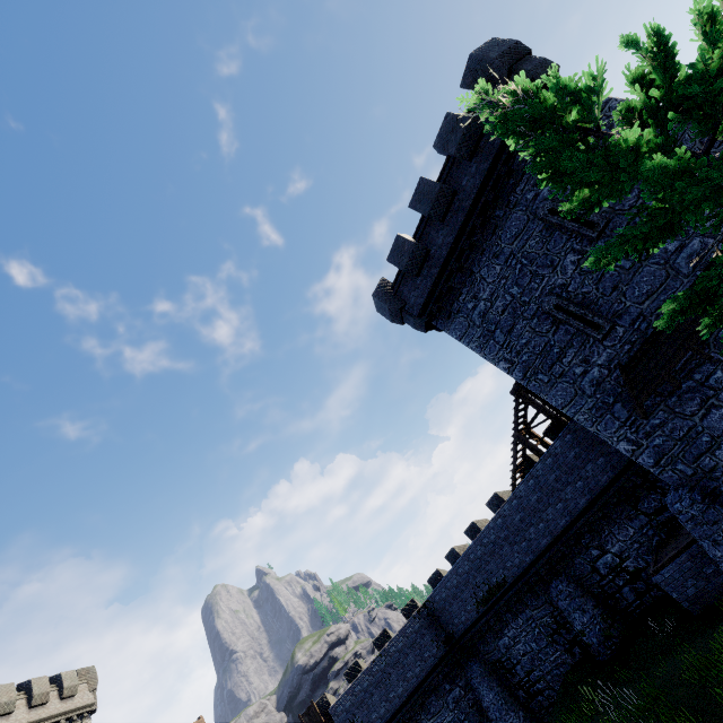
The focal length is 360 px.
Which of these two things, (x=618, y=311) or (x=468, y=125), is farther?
(x=468, y=125)

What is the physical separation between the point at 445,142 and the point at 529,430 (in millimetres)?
14910

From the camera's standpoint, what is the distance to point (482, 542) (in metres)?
19.9

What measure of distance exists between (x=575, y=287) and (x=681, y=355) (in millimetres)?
3833

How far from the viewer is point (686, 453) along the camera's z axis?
11375 mm

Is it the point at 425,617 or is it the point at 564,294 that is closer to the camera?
the point at 564,294

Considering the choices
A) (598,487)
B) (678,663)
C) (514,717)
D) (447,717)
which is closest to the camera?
(678,663)

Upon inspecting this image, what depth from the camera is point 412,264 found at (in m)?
16.6

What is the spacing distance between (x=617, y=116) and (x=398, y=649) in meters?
27.3

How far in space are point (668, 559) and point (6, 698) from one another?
41.4m

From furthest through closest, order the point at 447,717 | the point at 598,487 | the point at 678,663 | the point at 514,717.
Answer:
the point at 447,717
the point at 514,717
the point at 598,487
the point at 678,663

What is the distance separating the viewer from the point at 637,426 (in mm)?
12164

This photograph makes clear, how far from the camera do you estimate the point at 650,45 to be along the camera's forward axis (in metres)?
4.97

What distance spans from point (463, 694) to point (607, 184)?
27.0 metres

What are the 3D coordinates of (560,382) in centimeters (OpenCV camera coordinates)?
(753, 79, 1365)

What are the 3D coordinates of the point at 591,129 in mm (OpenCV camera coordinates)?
(3694, -3730, 5809)

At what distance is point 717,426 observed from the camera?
35.5 feet

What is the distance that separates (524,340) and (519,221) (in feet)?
15.2

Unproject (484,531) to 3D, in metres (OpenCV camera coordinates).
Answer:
(6.70, 9.29, 19.75)

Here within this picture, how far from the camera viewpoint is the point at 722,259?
16.0 feet

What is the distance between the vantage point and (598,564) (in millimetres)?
16562

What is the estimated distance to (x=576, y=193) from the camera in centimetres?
631

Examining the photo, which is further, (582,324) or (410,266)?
(410,266)
